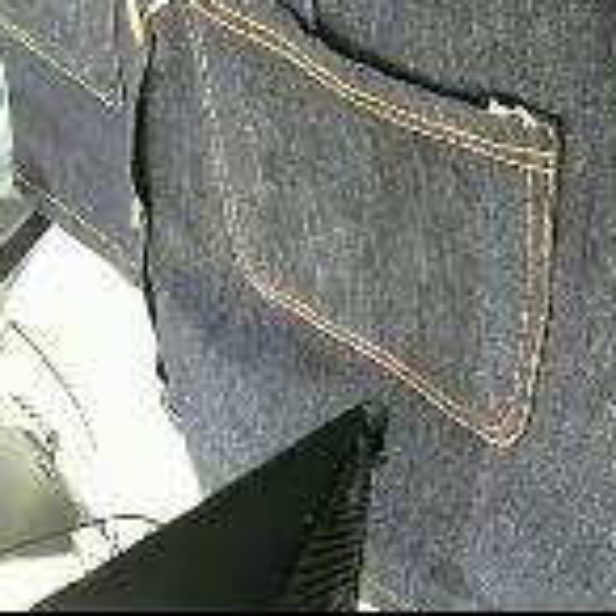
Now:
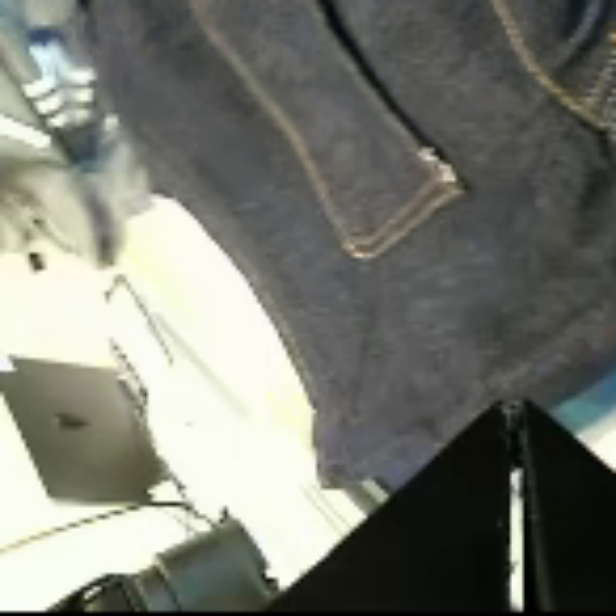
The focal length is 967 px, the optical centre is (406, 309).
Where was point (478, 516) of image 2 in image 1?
on the gripper
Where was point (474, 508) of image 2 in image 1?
on the gripper
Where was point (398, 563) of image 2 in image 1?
on the gripper
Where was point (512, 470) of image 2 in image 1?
on the gripper
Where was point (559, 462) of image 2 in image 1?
on the gripper
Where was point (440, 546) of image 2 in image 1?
on the gripper
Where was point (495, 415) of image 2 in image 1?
on the gripper
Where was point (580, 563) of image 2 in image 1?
on the gripper
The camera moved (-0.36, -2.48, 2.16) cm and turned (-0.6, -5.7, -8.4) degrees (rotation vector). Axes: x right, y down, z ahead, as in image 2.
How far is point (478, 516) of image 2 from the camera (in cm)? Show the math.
Same point in image 1: it moves with the camera, so can't triangulate
Depth by eye: about 12.1 cm
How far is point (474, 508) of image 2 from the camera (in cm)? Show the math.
Same point in image 1: it moves with the camera, so can't triangulate
Depth by eye: about 12.3 cm
